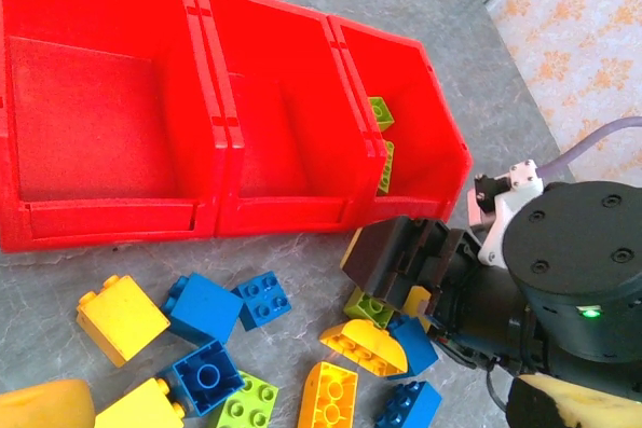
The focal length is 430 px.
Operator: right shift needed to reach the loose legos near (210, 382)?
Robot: No
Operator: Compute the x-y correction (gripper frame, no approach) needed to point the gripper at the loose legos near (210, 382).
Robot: 49 mm left / 104 mm down
